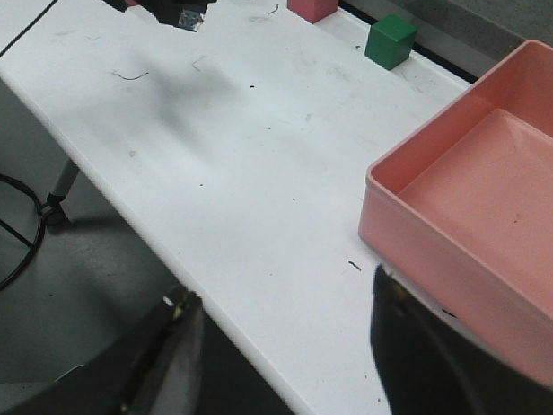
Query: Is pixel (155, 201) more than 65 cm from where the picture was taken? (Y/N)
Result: N.
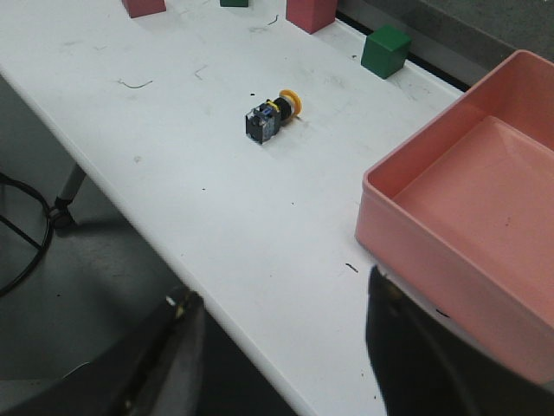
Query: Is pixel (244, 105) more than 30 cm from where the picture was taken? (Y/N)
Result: Y.
